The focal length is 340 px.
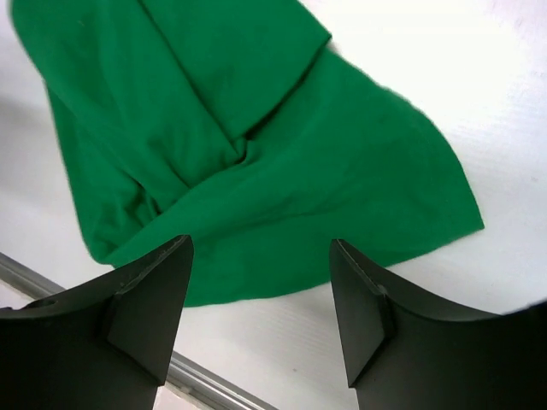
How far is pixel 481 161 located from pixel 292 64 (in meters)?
0.141

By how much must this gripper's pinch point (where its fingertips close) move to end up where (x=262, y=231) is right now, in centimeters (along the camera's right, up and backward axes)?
(-0.2, 0.0, -11.1)

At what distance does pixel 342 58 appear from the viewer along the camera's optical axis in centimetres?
22.6

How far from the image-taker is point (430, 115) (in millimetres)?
214

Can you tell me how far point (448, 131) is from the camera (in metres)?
0.212

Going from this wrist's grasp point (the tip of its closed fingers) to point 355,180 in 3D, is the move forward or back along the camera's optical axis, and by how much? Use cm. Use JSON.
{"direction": "forward", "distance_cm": 7.5}

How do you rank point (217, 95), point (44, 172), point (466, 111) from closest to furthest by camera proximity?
1. point (466, 111)
2. point (217, 95)
3. point (44, 172)

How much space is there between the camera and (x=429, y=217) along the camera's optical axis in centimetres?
22.0

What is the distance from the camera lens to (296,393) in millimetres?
270

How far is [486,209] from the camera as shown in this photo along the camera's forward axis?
0.208m

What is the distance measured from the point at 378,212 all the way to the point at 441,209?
0.040 m

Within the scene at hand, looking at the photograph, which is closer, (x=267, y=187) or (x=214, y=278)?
(x=267, y=187)

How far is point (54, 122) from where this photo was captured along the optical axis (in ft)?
1.093

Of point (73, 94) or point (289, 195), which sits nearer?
point (289, 195)

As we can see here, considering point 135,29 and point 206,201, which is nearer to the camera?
point 206,201

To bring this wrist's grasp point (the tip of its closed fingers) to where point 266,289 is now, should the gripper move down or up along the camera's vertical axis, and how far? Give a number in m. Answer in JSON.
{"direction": "down", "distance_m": 0.047}

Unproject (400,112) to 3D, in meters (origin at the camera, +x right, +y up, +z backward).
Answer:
(0.082, 0.063, -0.216)

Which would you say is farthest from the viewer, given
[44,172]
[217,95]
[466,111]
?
[44,172]

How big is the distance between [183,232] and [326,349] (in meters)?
0.141

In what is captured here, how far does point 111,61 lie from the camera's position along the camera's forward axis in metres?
0.297

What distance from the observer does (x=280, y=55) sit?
242 millimetres

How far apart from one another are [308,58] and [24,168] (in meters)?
0.325

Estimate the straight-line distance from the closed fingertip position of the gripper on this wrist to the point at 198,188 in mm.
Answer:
113

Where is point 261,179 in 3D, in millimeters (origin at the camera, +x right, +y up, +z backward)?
(-9, 20, -225)

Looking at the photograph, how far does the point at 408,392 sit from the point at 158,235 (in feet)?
0.726

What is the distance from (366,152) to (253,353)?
186mm

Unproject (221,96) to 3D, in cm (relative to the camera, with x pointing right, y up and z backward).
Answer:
(-4.1, 9.0, -26.3)
